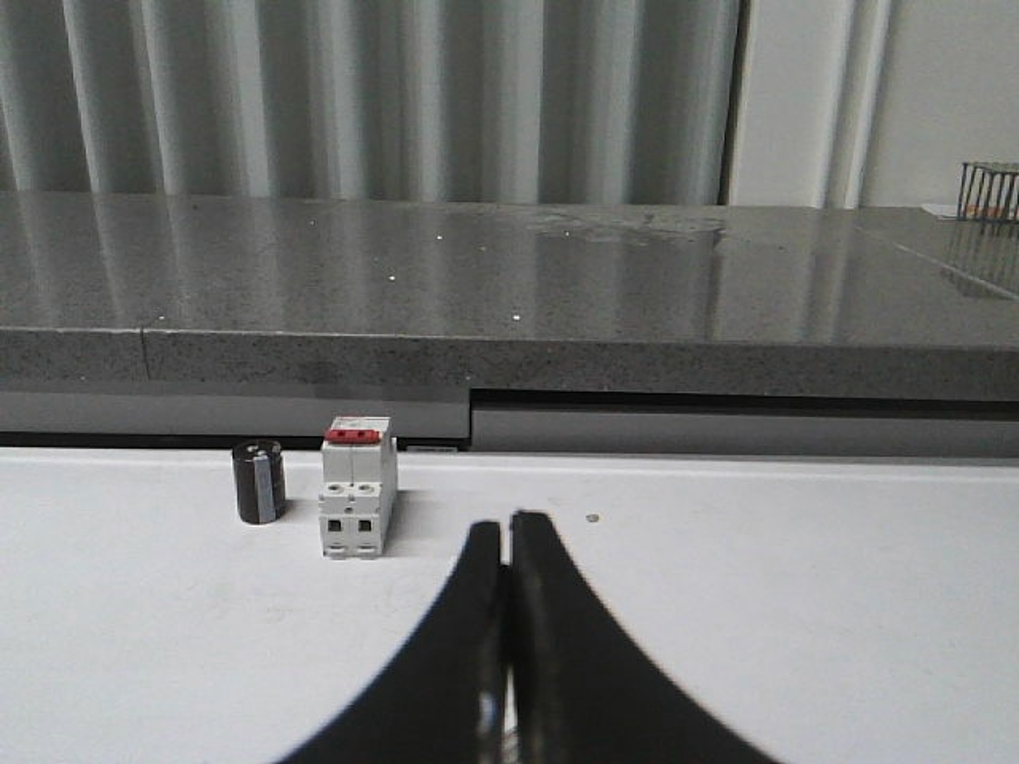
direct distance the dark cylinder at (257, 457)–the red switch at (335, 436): 64 mm
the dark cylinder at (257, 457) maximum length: 50 mm
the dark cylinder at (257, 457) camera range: 475 mm
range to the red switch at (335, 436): 443 mm
